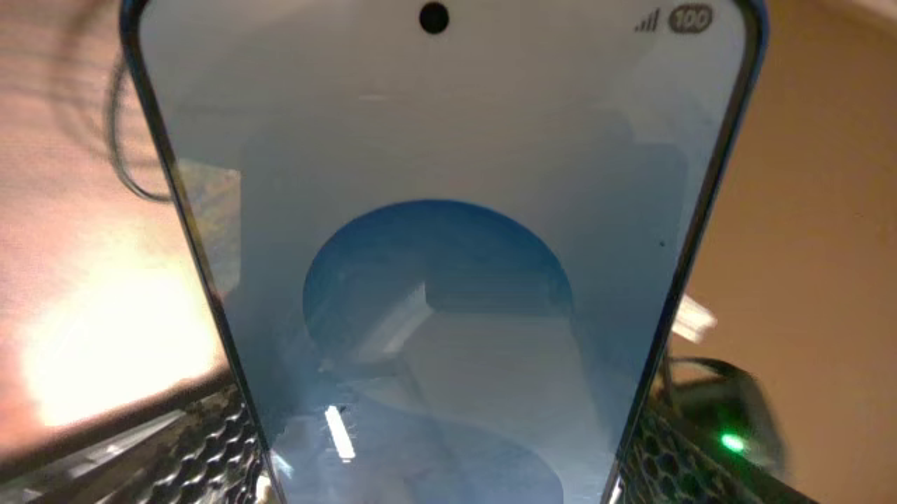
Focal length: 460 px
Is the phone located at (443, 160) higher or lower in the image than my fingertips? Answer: higher
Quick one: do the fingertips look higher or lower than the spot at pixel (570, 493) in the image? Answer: higher
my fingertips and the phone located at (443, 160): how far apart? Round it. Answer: about 6 centimeters
